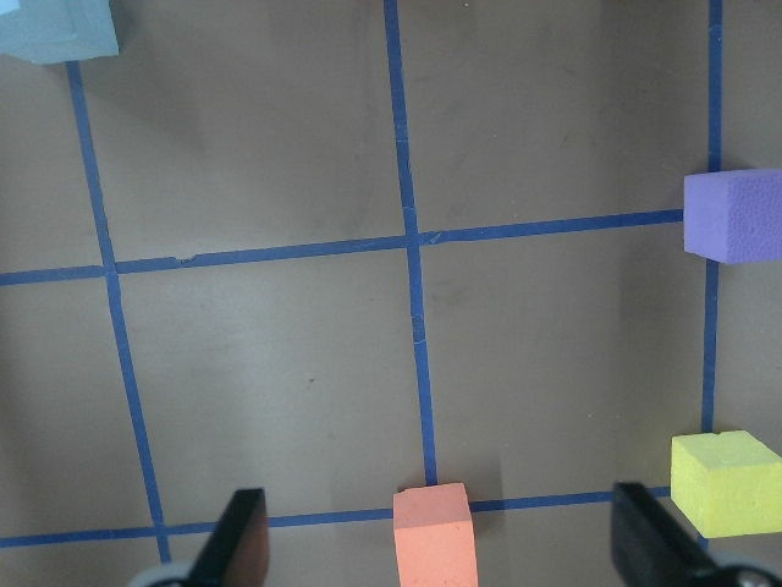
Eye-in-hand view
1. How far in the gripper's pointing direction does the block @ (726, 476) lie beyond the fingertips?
0.256 metres
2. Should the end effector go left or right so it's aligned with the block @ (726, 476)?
Right
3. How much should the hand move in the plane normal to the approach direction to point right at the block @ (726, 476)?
0.238 metres right and 0.109 metres down
